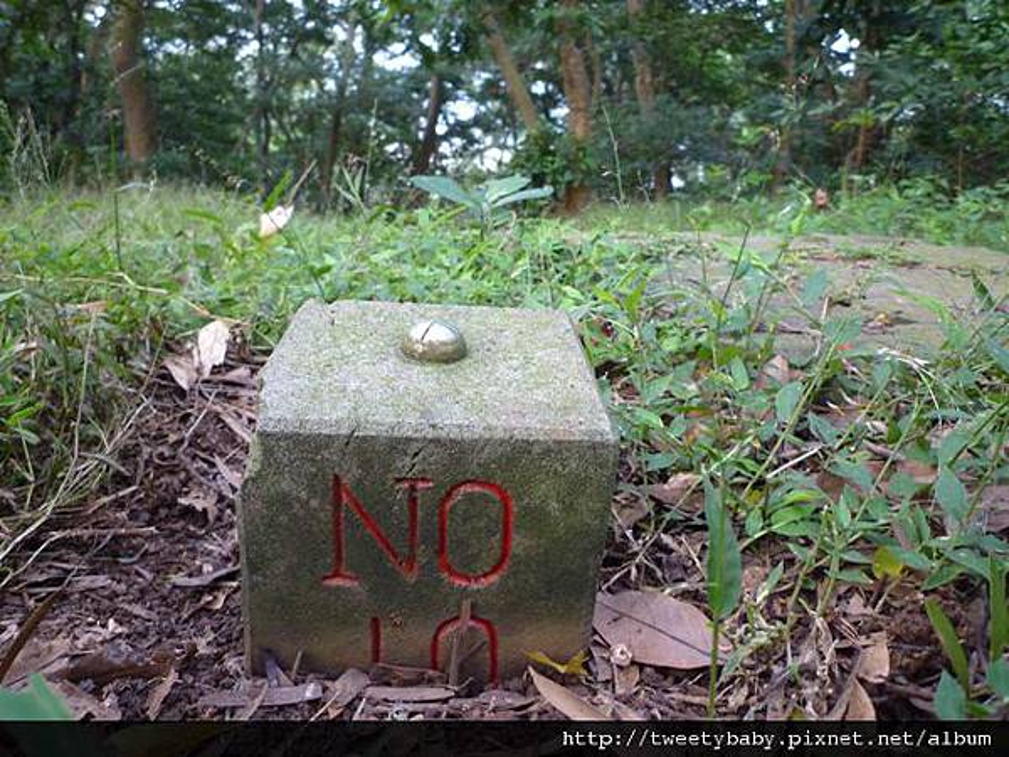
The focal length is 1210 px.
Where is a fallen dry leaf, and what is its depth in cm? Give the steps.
Position in the image: (655, 628)
Edge pixels: (596, 608), (710, 648)
Apparent span = √((710 − 596)² + (648 − 608)²) = 121 px
Physical span ≈ 4.6 cm
Depth = focal length × physical span ÷ apparent span = 1210 × 4.6 ÷ 121 = 46.0 cm
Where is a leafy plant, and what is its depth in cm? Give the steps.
Position in the image: (720, 576)
Edge pixels: (712, 717), (720, 493)
Apparent span = √((720 − 712)² + (717 − 493)²) = 224 px
Physical span ≈ 7.1 cm
Depth = focal length × physical span ÷ apparent span = 1210 × 7.1 ÷ 224 = 38.4 cm
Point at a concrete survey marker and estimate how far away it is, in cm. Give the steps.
Position in the image: (426, 490)
Edge pixels: (261, 668), (557, 312)
Apparent span = √((557 − 261)² + (668 − 312)²) = 463 px
Physical span ≈ 16.3 cm
Depth = focal length × physical span ÷ apparent span = 1210 × 16.3 ÷ 463 = 42.6 cm
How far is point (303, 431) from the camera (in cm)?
40.4
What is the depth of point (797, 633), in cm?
44.6
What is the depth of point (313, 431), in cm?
40.4
